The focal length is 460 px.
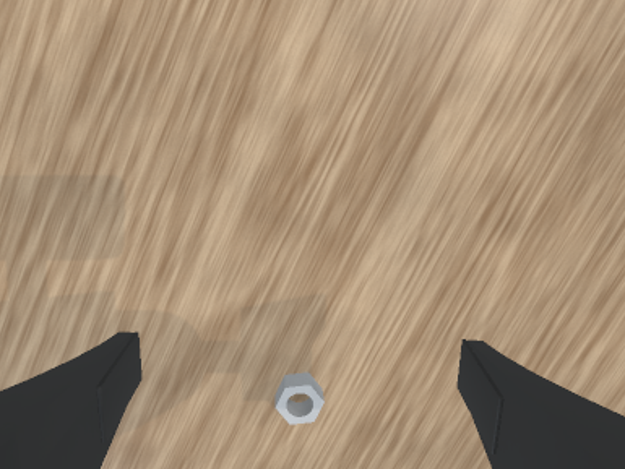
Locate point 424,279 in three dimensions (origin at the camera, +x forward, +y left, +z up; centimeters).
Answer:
(21.2, -5.0, -2.0)

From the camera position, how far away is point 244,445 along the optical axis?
0.230 metres

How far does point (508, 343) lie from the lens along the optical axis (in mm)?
224

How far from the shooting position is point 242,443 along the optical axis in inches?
9.05

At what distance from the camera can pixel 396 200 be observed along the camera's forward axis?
200 mm

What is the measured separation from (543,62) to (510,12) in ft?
0.080

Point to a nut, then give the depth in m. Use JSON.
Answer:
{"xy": [299, 408], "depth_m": 0.221}

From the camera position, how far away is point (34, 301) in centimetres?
20.1

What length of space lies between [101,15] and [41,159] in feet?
0.206

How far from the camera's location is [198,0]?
0.171m

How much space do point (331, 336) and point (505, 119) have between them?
0.395ft

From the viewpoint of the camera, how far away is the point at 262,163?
0.627ft

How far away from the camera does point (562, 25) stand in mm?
184

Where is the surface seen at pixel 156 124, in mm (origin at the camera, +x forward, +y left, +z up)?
(183, 63, 45)
